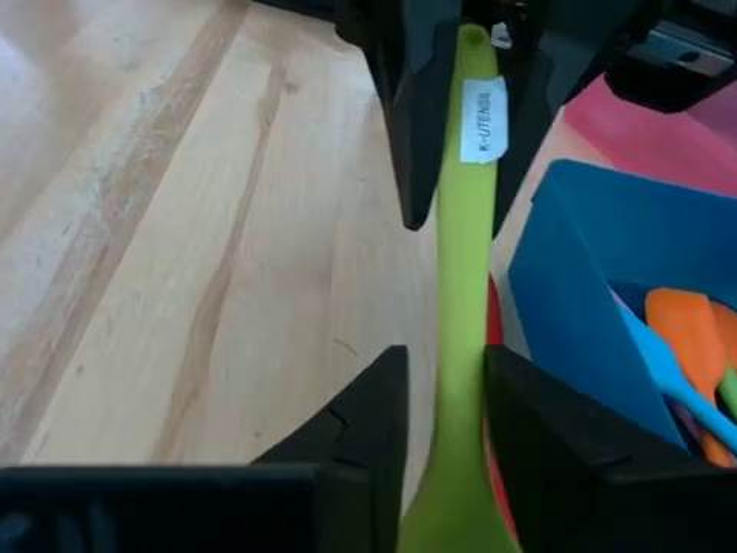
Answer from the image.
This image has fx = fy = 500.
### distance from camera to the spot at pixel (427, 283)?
Around 26.3 centimetres

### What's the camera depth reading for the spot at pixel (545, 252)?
Around 23.2 centimetres

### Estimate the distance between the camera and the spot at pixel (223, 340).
Around 21.0 centimetres

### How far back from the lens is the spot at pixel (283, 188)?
Around 28.9 centimetres

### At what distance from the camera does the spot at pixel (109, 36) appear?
Around 36.2 centimetres

